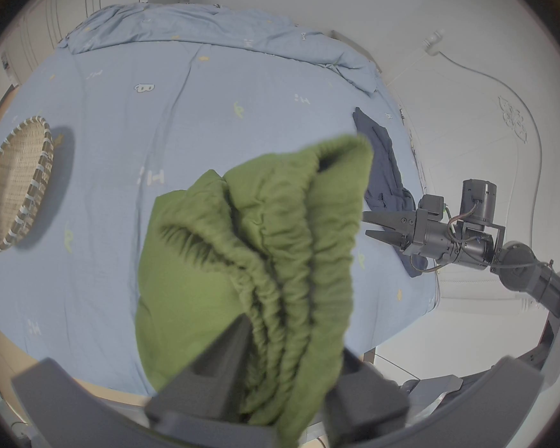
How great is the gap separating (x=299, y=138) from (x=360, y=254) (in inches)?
12.49

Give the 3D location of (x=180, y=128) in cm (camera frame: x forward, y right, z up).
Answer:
(26.6, -19.3, 18.9)

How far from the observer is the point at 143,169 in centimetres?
22.8

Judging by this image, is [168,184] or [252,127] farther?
[252,127]

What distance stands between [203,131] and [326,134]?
31.2 centimetres

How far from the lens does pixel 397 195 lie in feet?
1.53

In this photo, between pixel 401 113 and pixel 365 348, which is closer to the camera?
pixel 365 348

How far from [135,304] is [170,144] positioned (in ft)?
0.93

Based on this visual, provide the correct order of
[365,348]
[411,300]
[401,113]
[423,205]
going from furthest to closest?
1. [401,113]
2. [411,300]
3. [365,348]
4. [423,205]

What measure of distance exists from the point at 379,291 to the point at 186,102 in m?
0.66

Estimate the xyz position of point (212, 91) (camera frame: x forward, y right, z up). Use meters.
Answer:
(0.308, -0.155, 0.310)

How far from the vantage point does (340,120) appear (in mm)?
458

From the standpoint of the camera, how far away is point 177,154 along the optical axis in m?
0.26

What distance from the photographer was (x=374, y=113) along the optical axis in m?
0.58

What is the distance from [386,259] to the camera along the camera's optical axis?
0.42m

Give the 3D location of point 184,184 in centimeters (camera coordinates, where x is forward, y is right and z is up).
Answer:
(25.5, -16.3, 6.9)

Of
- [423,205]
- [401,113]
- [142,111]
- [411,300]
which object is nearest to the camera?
[423,205]

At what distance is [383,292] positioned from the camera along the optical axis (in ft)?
1.28

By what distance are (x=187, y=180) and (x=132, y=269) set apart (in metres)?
0.17

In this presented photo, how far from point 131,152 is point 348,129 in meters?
0.57

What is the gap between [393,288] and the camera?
0.41m

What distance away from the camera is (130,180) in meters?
0.22
